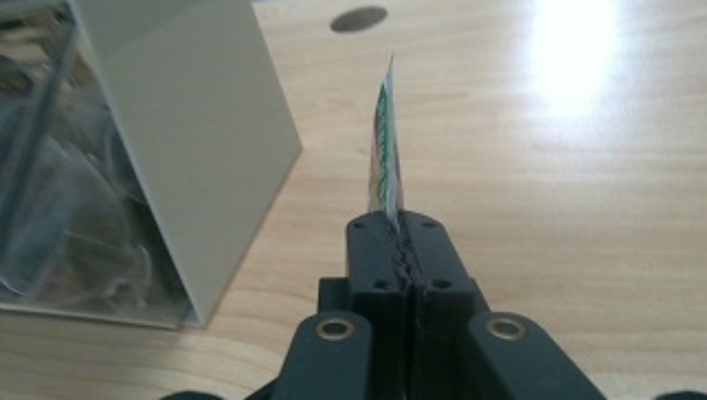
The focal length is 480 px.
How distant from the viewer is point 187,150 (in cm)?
19.1

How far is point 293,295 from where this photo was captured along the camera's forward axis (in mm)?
204

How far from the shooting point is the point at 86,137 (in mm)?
161

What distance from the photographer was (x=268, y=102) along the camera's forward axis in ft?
0.826

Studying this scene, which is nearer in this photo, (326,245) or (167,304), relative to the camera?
(167,304)

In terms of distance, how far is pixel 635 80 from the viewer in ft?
0.853

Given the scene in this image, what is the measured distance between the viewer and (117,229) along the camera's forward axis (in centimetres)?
17.3

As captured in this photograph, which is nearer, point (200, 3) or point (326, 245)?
point (200, 3)

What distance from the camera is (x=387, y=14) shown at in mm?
402

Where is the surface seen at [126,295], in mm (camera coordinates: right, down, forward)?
(-85, 36, 175)

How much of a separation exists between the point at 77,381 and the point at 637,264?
0.230 meters

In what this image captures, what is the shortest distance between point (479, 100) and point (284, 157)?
0.117 meters

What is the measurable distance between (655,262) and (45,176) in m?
0.212

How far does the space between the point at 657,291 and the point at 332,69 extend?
25.7 cm

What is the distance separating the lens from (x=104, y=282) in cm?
16.7

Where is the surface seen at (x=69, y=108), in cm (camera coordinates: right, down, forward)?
(-9.0, -2.9, 15.1)

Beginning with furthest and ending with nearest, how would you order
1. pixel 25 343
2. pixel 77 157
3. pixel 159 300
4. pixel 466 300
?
pixel 25 343 > pixel 159 300 > pixel 77 157 > pixel 466 300
